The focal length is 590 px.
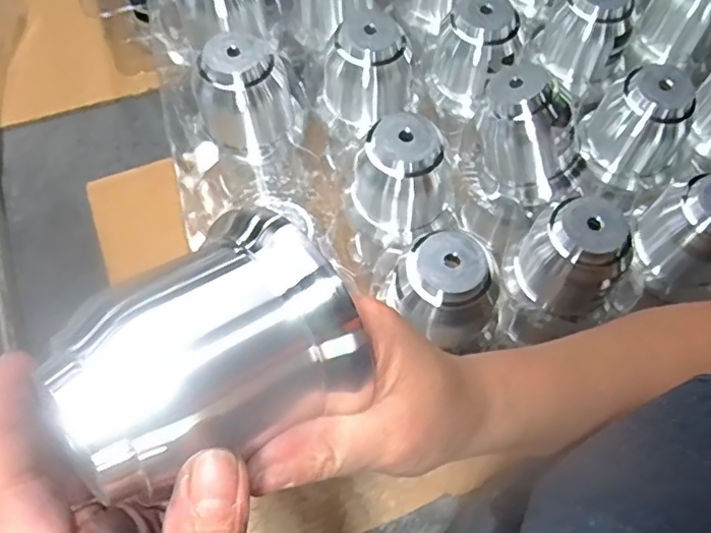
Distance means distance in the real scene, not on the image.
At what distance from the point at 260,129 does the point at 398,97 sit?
0.408 feet

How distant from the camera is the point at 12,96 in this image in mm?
680

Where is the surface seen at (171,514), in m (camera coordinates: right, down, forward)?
(-0.049, 0.066, 0.161)

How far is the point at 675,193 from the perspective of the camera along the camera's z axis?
447 millimetres

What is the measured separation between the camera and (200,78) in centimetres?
47.9

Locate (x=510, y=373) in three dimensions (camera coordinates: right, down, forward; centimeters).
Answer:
(6.7, 4.7, 25.1)

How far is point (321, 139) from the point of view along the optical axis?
553mm

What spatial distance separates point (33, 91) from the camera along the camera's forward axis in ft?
2.26

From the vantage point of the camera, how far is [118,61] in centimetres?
69.8

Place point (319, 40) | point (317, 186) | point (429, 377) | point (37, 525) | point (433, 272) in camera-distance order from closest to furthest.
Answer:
point (37, 525)
point (429, 377)
point (433, 272)
point (317, 186)
point (319, 40)

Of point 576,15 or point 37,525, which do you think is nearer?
point 37,525

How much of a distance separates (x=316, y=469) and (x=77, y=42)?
698 millimetres

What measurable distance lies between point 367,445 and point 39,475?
101mm

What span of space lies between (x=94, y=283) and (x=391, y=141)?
12.64 inches

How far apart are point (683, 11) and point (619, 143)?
0.17 m

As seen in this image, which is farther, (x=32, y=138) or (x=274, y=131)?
(x=32, y=138)

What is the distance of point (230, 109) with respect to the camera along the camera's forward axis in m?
0.49

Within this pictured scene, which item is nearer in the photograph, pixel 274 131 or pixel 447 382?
pixel 447 382

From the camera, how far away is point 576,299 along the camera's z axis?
43.4 centimetres

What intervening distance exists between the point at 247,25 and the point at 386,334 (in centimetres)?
44.5

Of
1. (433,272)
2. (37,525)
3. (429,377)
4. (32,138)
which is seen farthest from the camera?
(32,138)

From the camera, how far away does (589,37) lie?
529 millimetres

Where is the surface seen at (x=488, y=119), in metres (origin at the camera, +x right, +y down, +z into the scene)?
(0.104, -0.113, 0.456)
